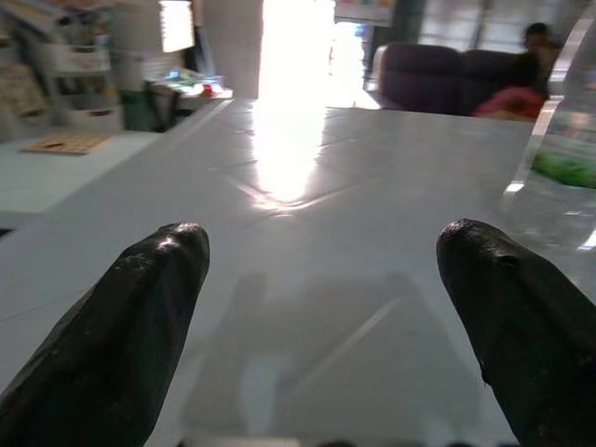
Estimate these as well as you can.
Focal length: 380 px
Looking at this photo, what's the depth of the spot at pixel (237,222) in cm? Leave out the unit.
27.5
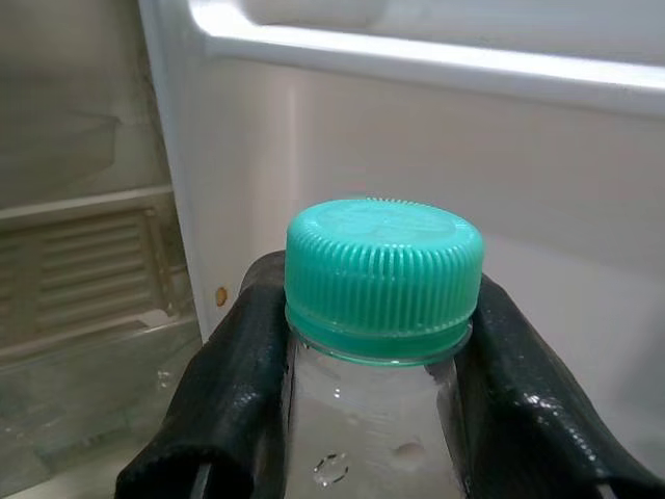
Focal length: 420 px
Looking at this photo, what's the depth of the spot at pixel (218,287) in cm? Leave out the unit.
26.2
